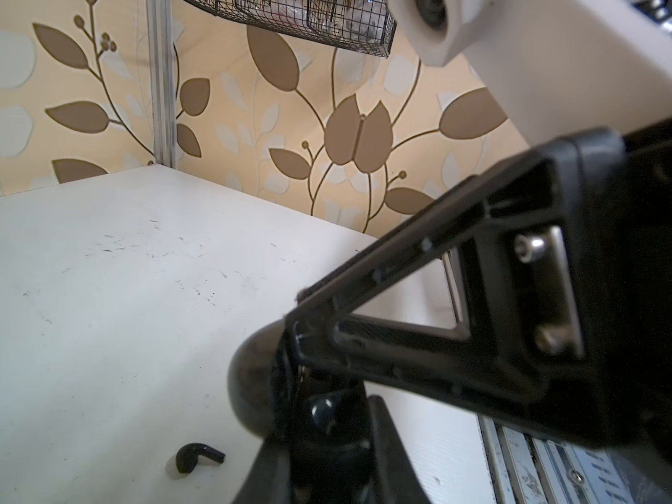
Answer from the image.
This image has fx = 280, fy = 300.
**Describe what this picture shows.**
A black robotic gripper holds a dark, rounded object over a scuffed white table where a small black earbud lies, with leaf-patterned wallpaper and a wire basket behind.

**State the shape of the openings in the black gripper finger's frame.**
The openings are roughly triangular.

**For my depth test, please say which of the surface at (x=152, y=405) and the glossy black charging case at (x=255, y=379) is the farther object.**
The farther one is the surface at (x=152, y=405).

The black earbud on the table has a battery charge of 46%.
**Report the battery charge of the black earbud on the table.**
The black earbud's battery charge is 46%.

